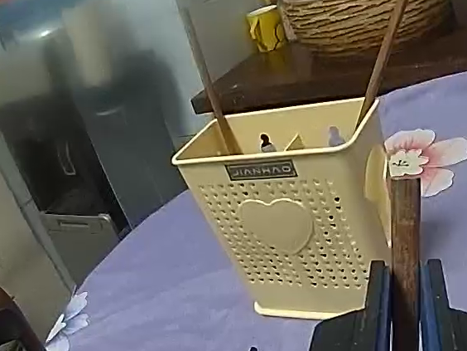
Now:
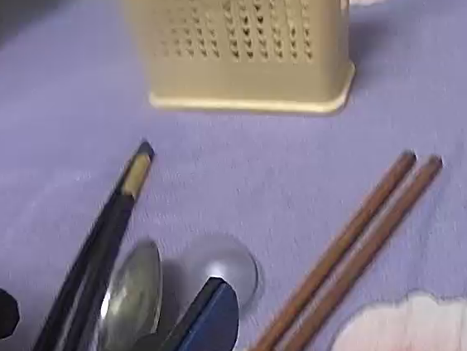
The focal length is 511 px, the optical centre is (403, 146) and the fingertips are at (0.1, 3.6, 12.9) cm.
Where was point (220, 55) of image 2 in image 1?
[302, 283]
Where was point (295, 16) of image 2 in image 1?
[351, 260]
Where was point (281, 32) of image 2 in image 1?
[344, 270]
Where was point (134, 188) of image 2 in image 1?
out of view
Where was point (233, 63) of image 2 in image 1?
[313, 288]
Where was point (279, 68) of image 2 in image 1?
[347, 292]
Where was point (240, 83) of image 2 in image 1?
[321, 301]
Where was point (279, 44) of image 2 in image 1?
[344, 277]
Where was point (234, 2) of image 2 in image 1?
[304, 251]
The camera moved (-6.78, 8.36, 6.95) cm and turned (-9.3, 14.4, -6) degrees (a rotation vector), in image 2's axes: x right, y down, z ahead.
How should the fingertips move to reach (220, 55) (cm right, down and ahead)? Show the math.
Same point in image 1: (302, 283)
Lens distortion: too large to triangulate
Estimated depth ≈ 27.8 cm
Right of the camera ≈ -10.5 cm
Down from the camera ≈ -5.2 cm
From the fingertips = (right, down, depth) − fingertips = (-10.5, -5.2, 27.8) − (0.1, 3.6, 12.9) = (-10.6, -8.8, 14.9) cm
Is that point where the fingertips would close? no
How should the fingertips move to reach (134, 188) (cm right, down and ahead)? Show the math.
Same point in image 1: out of view, so can't triangulate
Estimated depth ≈ 23.7 cm
Right of the camera ≈ -13.9 cm
Down from the camera ≈ 2.2 cm
From the fingertips = (right, down, depth) − fingertips = (-13.9, 2.2, 23.7) − (0.1, 3.6, 12.9) = (-14.0, -1.4, 10.8) cm
Is that point where the fingertips would close? no
